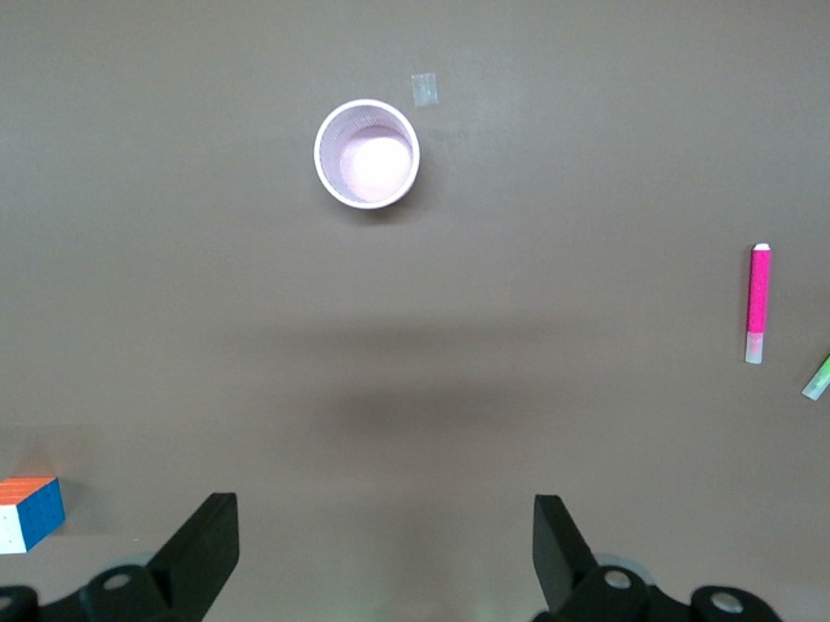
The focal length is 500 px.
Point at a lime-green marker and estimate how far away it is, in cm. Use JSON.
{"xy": [811, 394], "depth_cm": 56.8}
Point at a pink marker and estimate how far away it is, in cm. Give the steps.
Location: (761, 255)
Opposite edges: (754, 363), (762, 244)
Size in the image = √((762 − 754)² + (363 − 244)²) = 119 px
Actual size ≈ 13.3 cm
Distance from the camera = focal length × actual size ÷ size in the image = 500 × 13.3 ÷ 119 = 55.9 cm
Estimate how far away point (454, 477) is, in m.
0.596
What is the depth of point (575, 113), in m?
0.507
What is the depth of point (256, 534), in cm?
61.6
